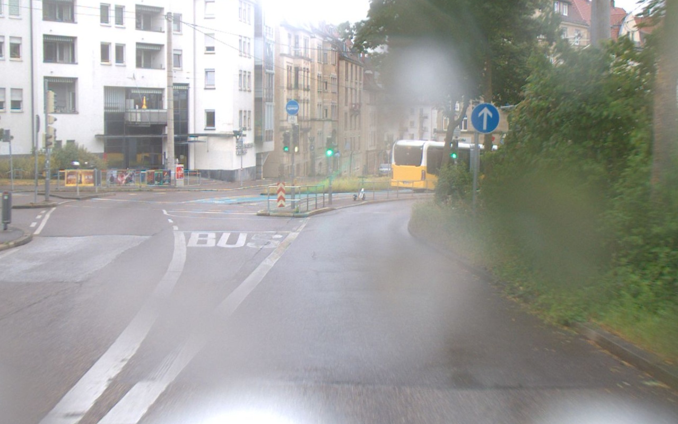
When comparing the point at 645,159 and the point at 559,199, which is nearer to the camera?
the point at 645,159

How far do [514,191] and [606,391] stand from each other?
301 inches

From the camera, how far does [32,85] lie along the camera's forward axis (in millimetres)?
60319

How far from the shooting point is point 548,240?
12.7 meters

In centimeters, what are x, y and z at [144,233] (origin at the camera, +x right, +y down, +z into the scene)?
(-506, 52, 2237)

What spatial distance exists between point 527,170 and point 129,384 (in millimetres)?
8604

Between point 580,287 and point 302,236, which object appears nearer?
point 580,287

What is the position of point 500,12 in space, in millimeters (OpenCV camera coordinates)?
(3651, -4305, 19196)

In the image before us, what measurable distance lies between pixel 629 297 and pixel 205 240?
13.0m

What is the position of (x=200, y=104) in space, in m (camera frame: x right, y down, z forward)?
(-11.50, -8.53, 71.05)

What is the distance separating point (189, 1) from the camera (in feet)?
228

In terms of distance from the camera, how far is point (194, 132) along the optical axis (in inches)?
2802

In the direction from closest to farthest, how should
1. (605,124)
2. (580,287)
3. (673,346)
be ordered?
(673,346) < (580,287) < (605,124)

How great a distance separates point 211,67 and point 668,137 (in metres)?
64.0

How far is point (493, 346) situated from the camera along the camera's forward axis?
791cm

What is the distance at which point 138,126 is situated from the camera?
215 ft

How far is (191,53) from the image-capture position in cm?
7024

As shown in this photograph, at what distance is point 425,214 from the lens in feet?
74.7

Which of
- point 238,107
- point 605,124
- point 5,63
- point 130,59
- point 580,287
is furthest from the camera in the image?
point 238,107

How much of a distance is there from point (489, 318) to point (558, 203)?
3000mm

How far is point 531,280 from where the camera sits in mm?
11385

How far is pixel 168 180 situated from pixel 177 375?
151ft

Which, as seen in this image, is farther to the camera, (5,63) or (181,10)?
(181,10)
